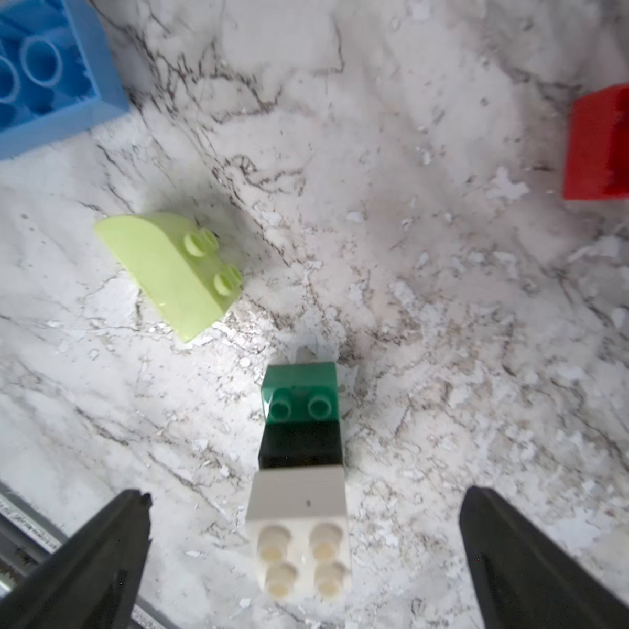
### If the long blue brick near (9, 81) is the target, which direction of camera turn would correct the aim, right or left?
Left.

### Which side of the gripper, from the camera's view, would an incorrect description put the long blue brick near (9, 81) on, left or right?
Right.

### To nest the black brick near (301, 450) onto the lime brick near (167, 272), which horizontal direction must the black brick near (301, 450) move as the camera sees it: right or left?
Left.

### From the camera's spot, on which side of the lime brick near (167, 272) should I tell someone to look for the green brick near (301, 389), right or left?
Right.

